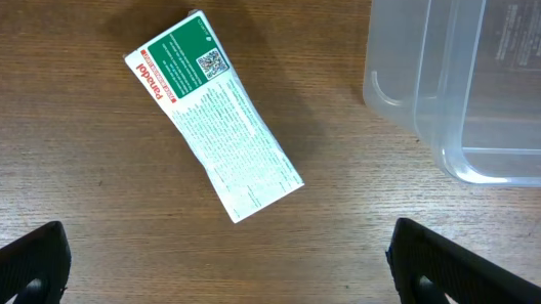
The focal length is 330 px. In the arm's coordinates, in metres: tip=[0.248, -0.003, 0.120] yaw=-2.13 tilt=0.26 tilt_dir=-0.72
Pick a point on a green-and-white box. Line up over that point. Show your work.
Green-and-white box: pixel (212, 114)
Going straight down, the gripper lands at: (223, 143)
Offset right in the picture ≈ -0.007 m
Offset up in the picture ≈ 0.018 m
Picture right, in the arm's axes = (cos(yaw), sin(yaw)) = (cos(-2.13), sin(-2.13)) = (-0.531, -0.848)
Picture up, in the arm's axes = (-sin(yaw), cos(yaw)) = (0.848, -0.531)
Move = offset right × picture right + offset up × picture up = -0.007 × (-0.531, -0.848) + 0.018 × (0.848, -0.531) = (0.019, -0.004) m
New position = tip + move = (0.248, -0.003) + (0.019, -0.004) = (0.267, -0.007) m
Length of the move = √(0.019² + (-0.004)²) = 0.019 m
Lined up already (within 0.02 m)? 0.019 < 0.02, so yes
